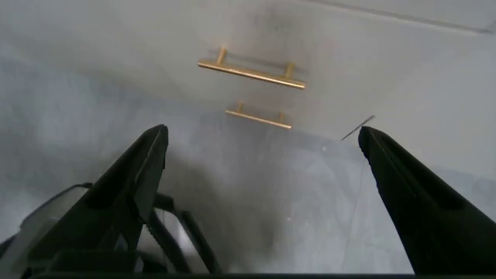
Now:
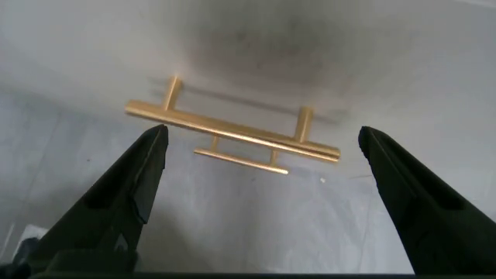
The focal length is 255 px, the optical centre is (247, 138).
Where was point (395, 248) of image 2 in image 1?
[382, 205]
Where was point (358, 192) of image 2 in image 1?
[352, 160]
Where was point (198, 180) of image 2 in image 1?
[225, 146]
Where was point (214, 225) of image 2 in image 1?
[236, 181]
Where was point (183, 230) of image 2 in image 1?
[212, 184]
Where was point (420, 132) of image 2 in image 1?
[355, 76]
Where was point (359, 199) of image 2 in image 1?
[353, 166]
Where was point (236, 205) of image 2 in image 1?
[254, 167]
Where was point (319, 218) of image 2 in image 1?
[320, 179]
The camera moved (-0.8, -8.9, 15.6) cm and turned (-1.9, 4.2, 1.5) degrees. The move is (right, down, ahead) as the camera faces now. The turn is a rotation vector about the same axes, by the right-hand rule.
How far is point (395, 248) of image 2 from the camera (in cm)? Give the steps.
Same point in image 1: (382, 205)
Lens distortion: small
With the camera's turn undone = (382, 205) rotated by (1.9, -4.2, -1.5) degrees = (360, 191)
Disparity in y = 191 - 248 = -57 px
Pixels from centre = 191 - 138 = 53 px
Depth = (focal length * move down - pixels from centre * move ahead) / disparity = (255 * (-8.9) - 53 * 15.6) / (-57) = (-2269.5 - 826.8) / (-57) = -3096.3 / (-57) = 54.3 cm
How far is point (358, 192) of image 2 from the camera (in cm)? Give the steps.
Same point in image 1: (352, 160)
Lens distortion: small
With the camera's turn undone = (352, 160) rotated by (1.9, -4.2, -1.5) degrees = (331, 149)
Disparity in y = 149 - 192 = -43 px
Pixels from centre = 149 - 138 = 11 px
Depth = (focal length * move down - pixels from centre * move ahead) / disparity = (255 * (-8.9) - 11 * 15.6) / (-43) = (-2269.5 - 171.6) / (-43) = -2441.1 / (-43) = 56.8 cm
